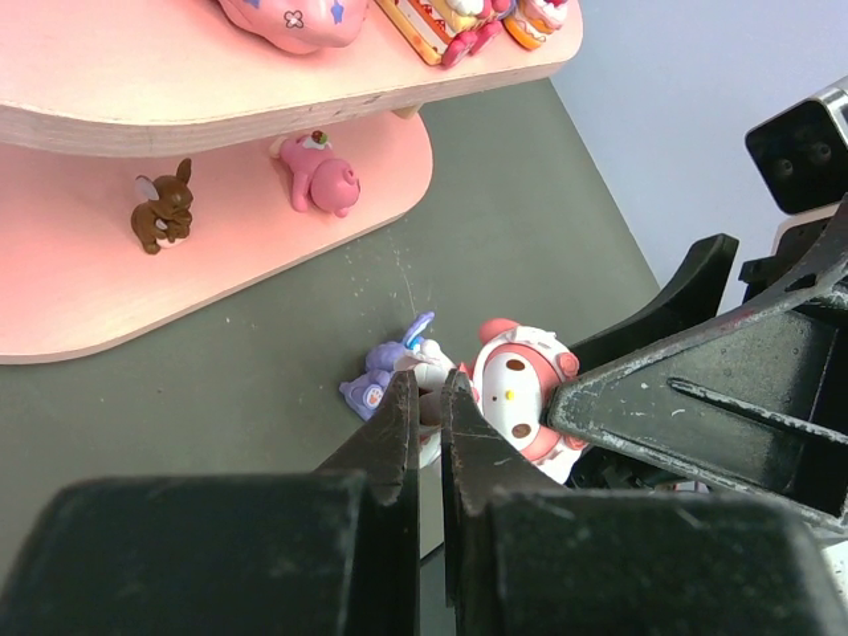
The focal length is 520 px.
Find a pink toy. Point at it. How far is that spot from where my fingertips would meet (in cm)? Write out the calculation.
Where the fingertips would meet: pixel (434, 385), depth ~ 14.9 cm
Pink toy: pixel (325, 178), depth ~ 33.8 cm
Ahead = object depth - fingertip depth = 33.8 - 14.9 = 18.9 cm
Right of the fingertips ~ -7.0 cm
Down from the fingertips ~ -11.1 cm
Distance = sqrt(ahead**2 + right**2 + down**2) = sqrt(18.9**2 + (-7.0)**2 + (-11.1)**2) = 23.0 cm
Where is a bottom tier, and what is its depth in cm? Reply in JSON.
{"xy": [81, 288], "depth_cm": 25.5}
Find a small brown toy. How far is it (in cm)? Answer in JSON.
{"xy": [163, 217], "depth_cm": 26.4}
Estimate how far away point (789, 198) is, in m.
0.22
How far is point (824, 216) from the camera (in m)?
0.20
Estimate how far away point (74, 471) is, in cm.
25.0
